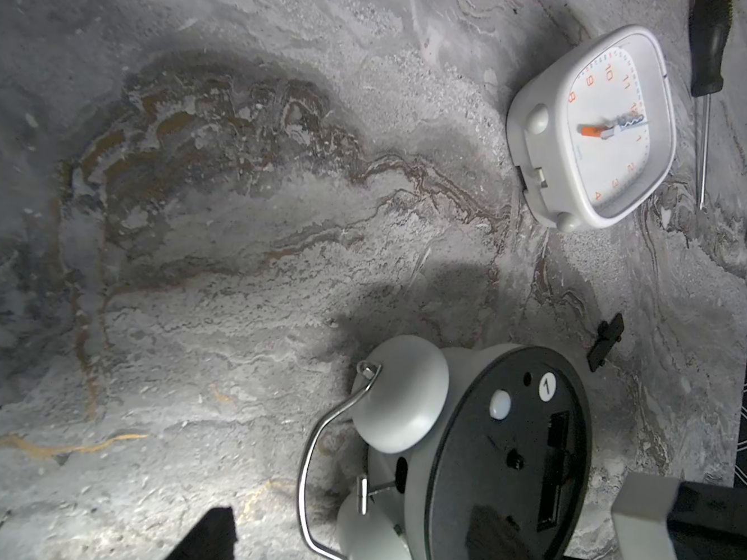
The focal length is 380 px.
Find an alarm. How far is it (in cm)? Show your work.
Pixel: (589, 127)
Endpoints: (513, 160), (672, 108)
Span in pixels = √((672 − 513)² + (160 − 108)²) = 167 px
Real span ≈ 10.1 cm
Depth = focal length × real span / span in pixels = 380 × 10.1 / 167 = 23.0 cm
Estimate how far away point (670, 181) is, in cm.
35.2
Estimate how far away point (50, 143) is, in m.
0.119
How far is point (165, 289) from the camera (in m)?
0.139
